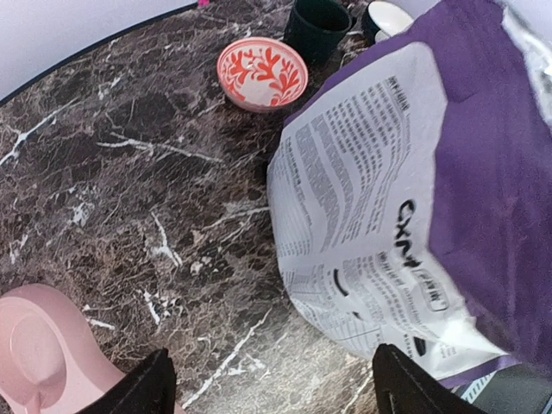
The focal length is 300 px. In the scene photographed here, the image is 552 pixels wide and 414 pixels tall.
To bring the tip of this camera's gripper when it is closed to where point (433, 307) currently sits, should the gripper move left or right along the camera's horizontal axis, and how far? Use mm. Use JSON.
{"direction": "right", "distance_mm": 68}

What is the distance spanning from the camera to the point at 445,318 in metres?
0.104

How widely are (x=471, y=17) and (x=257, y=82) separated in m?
0.328

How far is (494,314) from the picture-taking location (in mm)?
71

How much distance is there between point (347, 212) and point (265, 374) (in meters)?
0.241

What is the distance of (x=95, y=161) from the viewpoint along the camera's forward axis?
32.9 centimetres

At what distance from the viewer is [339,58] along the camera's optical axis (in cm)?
44.4

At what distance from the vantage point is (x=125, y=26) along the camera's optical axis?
39.4 cm

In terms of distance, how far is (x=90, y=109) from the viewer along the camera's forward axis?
341mm

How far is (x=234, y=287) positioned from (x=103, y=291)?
156mm

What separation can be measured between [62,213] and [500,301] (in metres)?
0.404

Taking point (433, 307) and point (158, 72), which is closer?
point (433, 307)

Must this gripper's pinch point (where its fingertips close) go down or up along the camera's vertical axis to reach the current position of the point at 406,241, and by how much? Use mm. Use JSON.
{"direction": "up", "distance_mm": 41}

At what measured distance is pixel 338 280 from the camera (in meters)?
0.160

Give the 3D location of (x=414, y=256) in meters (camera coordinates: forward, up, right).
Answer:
(0.102, -0.018, 0.055)

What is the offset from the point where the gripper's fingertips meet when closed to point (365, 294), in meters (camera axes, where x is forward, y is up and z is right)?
(0.053, 0.009, 0.048)

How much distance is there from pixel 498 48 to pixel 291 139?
0.155 metres

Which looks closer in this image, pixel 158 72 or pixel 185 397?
pixel 185 397

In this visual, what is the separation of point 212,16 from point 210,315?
0.452 meters

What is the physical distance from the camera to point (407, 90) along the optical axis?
0.135 meters

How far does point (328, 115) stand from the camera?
177mm

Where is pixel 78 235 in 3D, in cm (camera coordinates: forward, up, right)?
(30.5, -3.2, -22.8)

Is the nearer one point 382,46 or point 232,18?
point 382,46

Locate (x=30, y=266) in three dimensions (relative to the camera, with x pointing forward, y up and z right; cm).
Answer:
(28.1, -7.3, -29.7)

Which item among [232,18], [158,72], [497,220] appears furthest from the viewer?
[232,18]

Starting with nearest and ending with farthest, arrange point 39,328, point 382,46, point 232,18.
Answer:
point 382,46 < point 39,328 < point 232,18

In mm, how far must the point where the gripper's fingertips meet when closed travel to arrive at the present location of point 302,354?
266
